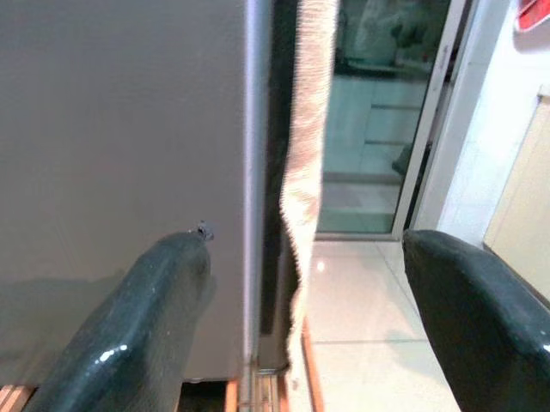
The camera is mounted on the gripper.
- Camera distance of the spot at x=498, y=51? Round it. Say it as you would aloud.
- one hundred nine centimetres
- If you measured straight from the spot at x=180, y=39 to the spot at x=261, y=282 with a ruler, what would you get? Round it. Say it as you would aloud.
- sixteen centimetres
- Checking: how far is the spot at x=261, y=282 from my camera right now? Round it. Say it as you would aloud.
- twenty-four centimetres
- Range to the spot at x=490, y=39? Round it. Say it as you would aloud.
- one hundred twelve centimetres
